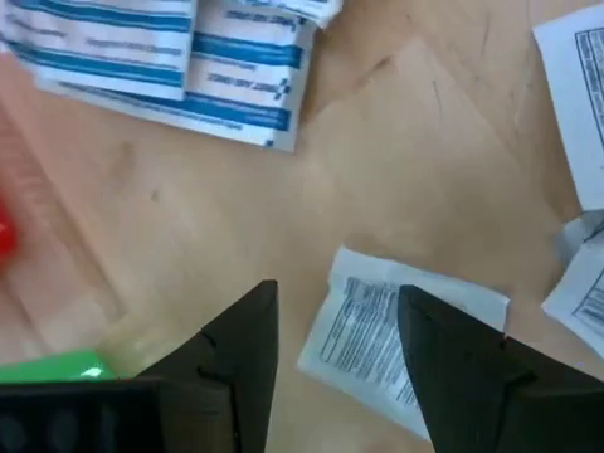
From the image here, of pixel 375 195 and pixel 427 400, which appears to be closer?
pixel 427 400

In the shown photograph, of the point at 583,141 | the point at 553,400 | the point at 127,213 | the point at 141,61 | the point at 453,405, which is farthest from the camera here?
the point at 127,213

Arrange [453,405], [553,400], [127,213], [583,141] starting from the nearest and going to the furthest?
[553,400]
[453,405]
[583,141]
[127,213]

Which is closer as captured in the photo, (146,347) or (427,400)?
(427,400)

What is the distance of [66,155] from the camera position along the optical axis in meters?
0.15

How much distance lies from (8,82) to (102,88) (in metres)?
0.06

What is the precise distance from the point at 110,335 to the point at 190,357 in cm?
10.3

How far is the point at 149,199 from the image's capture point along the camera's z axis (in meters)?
0.14

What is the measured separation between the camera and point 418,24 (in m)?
0.12

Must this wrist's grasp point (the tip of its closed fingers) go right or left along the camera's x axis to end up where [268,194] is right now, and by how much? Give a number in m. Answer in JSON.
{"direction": "left", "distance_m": 0.022}

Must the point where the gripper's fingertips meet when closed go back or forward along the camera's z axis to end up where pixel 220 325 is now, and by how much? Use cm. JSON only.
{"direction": "back", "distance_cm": 3.0}

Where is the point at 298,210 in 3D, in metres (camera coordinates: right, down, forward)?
(-0.001, -0.005, 0.129)

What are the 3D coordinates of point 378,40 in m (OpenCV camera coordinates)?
(0.022, -0.054, 0.118)

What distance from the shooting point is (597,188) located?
0.10 metres

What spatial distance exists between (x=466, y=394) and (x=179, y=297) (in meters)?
0.10

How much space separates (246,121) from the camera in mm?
122

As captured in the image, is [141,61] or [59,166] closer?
[141,61]

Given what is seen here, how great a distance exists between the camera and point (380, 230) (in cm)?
12.3

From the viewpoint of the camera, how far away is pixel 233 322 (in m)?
0.08

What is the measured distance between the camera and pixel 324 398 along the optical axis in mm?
131

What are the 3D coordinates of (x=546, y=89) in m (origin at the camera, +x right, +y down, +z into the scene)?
(0.065, -0.036, 0.108)

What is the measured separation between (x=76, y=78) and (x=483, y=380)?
0.14 metres

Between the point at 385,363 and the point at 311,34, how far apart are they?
100 mm

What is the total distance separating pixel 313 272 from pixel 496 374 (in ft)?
0.24

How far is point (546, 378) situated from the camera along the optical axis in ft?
0.20

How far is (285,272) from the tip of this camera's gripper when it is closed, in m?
0.03

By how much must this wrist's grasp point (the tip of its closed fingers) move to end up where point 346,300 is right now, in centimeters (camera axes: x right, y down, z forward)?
(0.3, 0.3, 1.7)
